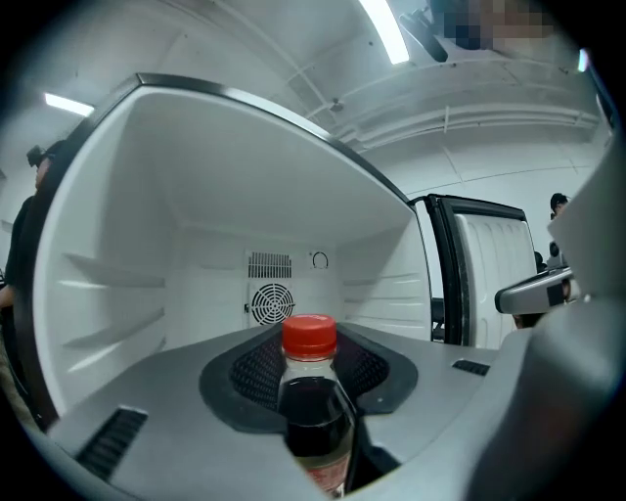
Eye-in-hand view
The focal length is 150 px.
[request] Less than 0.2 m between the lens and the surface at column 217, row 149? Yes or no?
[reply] yes
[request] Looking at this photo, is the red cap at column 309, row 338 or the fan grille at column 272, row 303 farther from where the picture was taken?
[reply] the fan grille
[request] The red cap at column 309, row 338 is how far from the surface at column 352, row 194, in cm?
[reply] 16.1 cm
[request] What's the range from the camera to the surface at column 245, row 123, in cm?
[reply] 8.0 cm
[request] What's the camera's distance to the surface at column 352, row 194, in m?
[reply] 0.172 m
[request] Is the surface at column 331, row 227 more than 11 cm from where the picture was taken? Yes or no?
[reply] yes
